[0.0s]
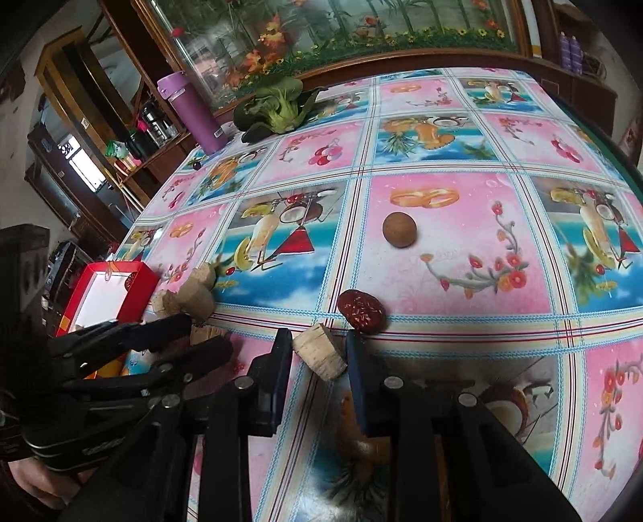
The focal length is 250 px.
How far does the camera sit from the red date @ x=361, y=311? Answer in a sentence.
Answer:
From the viewpoint of this photo, the red date @ x=361, y=311 is 12.4 centimeters away.
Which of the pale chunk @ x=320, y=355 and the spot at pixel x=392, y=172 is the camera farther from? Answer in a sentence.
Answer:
Between the spot at pixel x=392, y=172 and the pale chunk @ x=320, y=355, the one that lies farther from the camera is the spot at pixel x=392, y=172.
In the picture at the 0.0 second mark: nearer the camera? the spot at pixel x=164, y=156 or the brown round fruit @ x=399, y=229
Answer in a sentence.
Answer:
Of the spot at pixel x=164, y=156 and the brown round fruit @ x=399, y=229, the camera is closer to the brown round fruit @ x=399, y=229.
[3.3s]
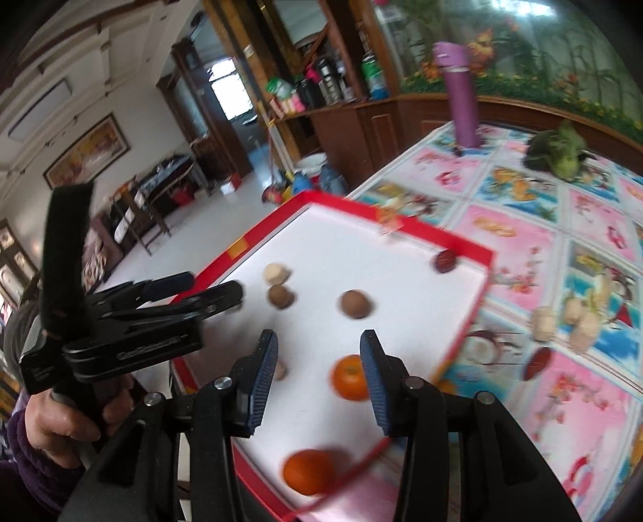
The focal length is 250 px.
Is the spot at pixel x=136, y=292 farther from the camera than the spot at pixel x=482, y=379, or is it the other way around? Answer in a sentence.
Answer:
Between the spot at pixel x=136, y=292 and the spot at pixel x=482, y=379, the greater distance from the camera belongs to the spot at pixel x=136, y=292.
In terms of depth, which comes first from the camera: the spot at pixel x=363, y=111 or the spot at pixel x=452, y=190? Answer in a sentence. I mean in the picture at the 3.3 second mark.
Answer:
Of the spot at pixel x=363, y=111 and the spot at pixel x=452, y=190, nearest the camera position is the spot at pixel x=452, y=190.
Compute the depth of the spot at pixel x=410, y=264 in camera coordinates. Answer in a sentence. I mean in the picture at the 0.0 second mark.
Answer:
The spot at pixel x=410, y=264 sits 14.3 centimeters from the camera.
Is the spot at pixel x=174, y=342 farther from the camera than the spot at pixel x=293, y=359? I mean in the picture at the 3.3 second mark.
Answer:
No.
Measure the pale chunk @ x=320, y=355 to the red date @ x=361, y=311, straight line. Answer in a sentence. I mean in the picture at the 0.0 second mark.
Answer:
Going straight from the pale chunk @ x=320, y=355 to the red date @ x=361, y=311 covers 3.1 centimeters.
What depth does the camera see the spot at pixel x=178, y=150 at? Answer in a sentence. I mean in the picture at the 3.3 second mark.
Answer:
By my estimate, the spot at pixel x=178, y=150 is 383.4 centimeters from the camera.
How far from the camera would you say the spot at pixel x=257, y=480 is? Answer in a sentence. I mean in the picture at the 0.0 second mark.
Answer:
Measured from the camera, the spot at pixel x=257, y=480 is 9.5 centimeters away.
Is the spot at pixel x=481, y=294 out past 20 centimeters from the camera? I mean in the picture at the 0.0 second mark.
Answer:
No.
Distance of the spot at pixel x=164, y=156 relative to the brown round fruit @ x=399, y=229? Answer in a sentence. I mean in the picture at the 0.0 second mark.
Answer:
The brown round fruit @ x=399, y=229 and the spot at pixel x=164, y=156 sit about 166.6 centimeters from each other.
